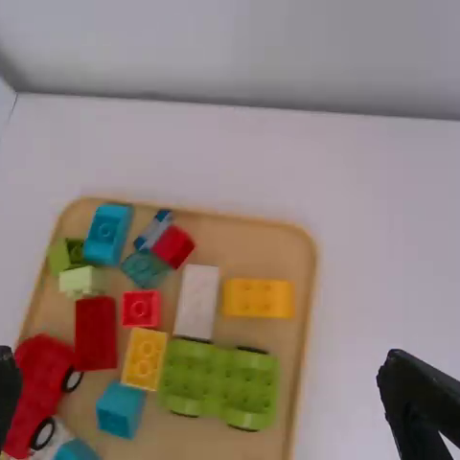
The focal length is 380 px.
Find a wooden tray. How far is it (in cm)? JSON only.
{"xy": [299, 288], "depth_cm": 33.3}
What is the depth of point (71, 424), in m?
0.34
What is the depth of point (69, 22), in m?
0.36
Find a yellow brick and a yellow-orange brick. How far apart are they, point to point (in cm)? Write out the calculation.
Yellow brick: at (258, 298), depth ≈ 31.9 cm
Yellow-orange brick: at (145, 358), depth ≈ 32.1 cm
Gap across the image ≈ 11.0 cm
Depth gap = 32.1 - 31.9 = 0.2 cm
Distance = √(gap across the image² + depth gap²) = √(11.0² + 0.2²) = 11.0 cm
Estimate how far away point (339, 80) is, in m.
0.36
